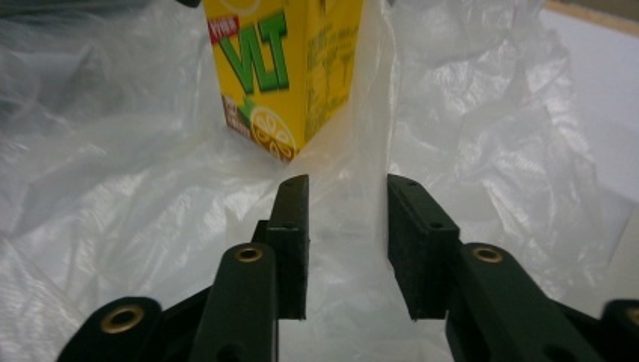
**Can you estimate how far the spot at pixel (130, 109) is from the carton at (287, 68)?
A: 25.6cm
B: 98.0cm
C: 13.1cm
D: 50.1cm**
C: 13.1cm

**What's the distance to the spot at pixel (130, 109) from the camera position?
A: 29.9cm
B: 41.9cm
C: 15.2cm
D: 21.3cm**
D: 21.3cm

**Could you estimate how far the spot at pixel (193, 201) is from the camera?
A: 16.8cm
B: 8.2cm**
A: 16.8cm

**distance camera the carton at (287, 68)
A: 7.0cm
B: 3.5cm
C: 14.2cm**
C: 14.2cm

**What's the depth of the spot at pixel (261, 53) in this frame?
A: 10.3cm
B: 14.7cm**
B: 14.7cm

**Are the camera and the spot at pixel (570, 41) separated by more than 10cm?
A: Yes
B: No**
A: Yes

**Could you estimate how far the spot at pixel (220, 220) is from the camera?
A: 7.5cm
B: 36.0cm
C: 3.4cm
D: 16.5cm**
D: 16.5cm

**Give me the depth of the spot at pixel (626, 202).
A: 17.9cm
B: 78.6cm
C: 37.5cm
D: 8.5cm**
A: 17.9cm

